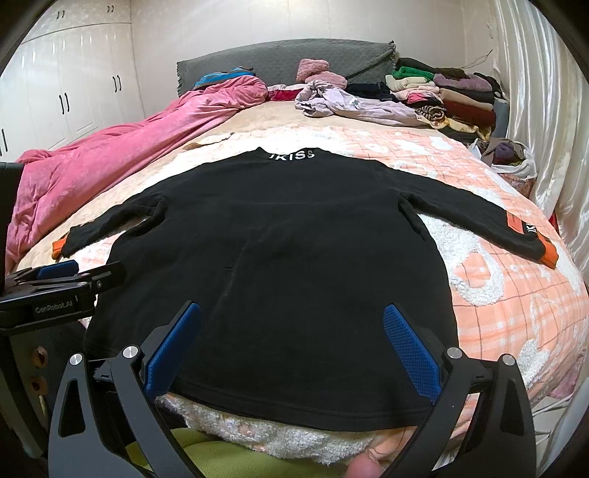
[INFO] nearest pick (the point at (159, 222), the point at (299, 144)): point at (159, 222)
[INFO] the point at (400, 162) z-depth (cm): 43
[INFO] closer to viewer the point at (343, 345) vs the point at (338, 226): point at (343, 345)
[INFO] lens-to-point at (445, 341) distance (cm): 15
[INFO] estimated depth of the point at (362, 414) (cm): 12
